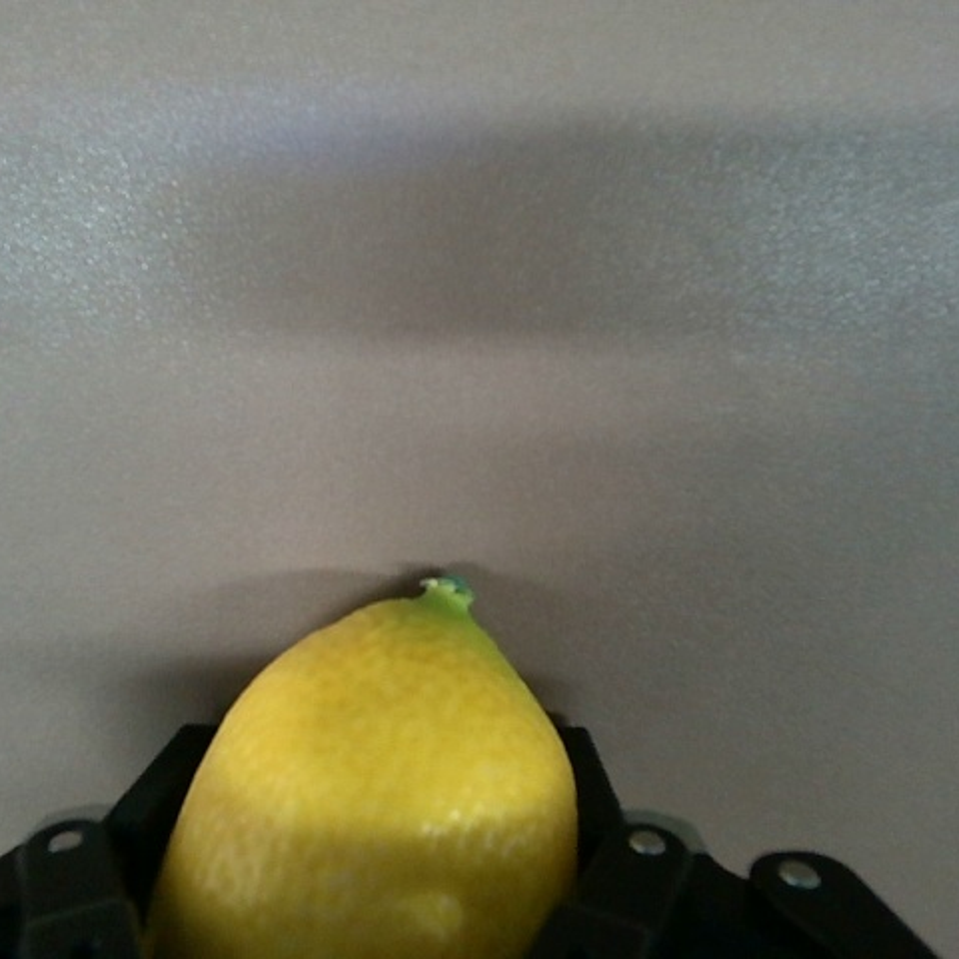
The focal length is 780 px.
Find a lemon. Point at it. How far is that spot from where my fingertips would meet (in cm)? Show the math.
Where the fingertips would meet: at (383, 781), depth ~ 16.4 cm
Lemon: at (378, 810), depth ~ 10.0 cm
Forward = object depth - fingertip depth = 10.0 - 16.4 = -6.4 cm
Right of the fingertips ~ 0.3 cm
Down from the fingertips ~ -2.0 cm
Distance = sqrt(forward**2 + right**2 + down**2) = sqrt((-6.4)**2 + 0.3**2 + (-2.0)**2) = 6.7 cm
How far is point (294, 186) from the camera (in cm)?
12.5
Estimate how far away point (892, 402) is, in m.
0.14
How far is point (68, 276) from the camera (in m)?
0.13
